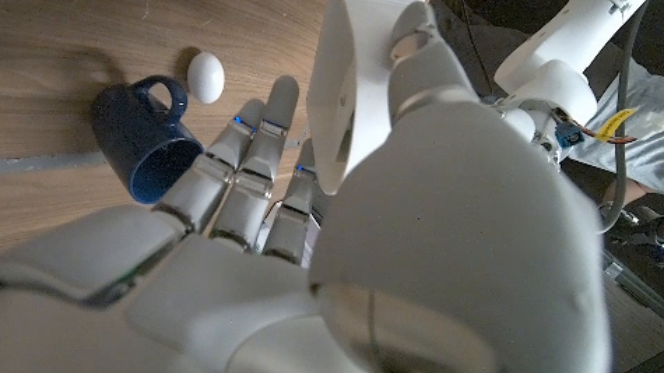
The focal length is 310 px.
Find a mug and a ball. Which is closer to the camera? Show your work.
Mug: at (144, 136), depth: about 29.6 cm
Ball: at (207, 73), depth: about 37.8 cm
Compare the depths: 29.6 < 37.8
Closer to the camera: mug
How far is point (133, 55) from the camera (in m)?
0.330
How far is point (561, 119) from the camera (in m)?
0.287
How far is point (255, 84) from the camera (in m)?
0.502
